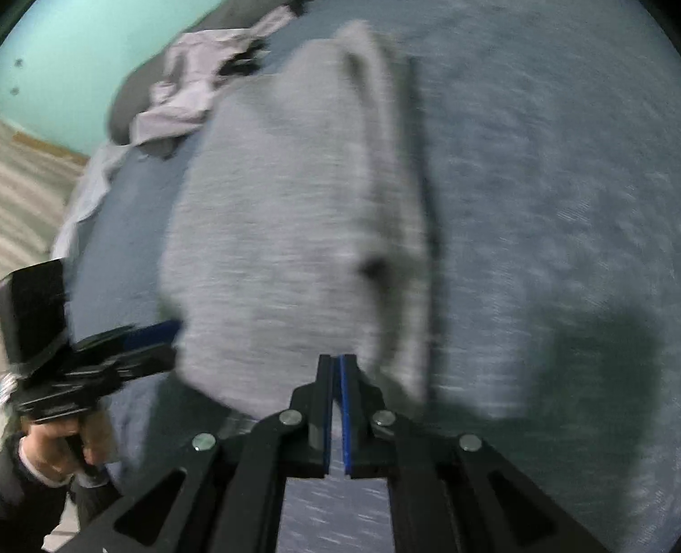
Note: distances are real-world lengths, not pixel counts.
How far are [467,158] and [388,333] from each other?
120mm

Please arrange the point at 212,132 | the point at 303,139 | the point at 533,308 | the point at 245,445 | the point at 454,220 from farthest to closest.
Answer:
1. the point at 212,132
2. the point at 303,139
3. the point at 454,220
4. the point at 533,308
5. the point at 245,445

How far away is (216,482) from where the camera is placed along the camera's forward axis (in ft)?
0.173

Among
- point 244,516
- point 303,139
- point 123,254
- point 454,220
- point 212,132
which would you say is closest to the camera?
point 244,516

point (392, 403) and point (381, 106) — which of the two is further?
point (381, 106)

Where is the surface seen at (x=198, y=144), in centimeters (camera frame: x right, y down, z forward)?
(-23.5, -22.3, 38.1)

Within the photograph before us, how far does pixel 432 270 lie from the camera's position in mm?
145

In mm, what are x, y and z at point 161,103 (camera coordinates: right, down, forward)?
(-467, -467, 513)

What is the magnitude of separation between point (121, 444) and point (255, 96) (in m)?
0.502

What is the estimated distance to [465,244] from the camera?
0.459 ft

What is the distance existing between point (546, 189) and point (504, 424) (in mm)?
129

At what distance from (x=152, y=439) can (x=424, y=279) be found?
330mm

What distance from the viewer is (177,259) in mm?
222

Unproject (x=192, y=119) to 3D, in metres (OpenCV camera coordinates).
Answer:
(-0.269, -0.294, 0.398)

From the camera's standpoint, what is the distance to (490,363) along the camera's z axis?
0.114 m

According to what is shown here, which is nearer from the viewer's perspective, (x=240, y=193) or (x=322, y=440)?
(x=322, y=440)

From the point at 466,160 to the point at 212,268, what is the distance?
190mm

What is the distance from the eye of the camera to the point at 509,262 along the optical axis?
12.4 centimetres

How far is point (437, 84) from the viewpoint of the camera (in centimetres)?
18.0

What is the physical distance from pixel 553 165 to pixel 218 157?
0.280m

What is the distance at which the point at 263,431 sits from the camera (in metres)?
0.068

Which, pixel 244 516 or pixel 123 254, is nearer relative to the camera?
pixel 244 516

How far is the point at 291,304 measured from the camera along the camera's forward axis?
6.02 inches
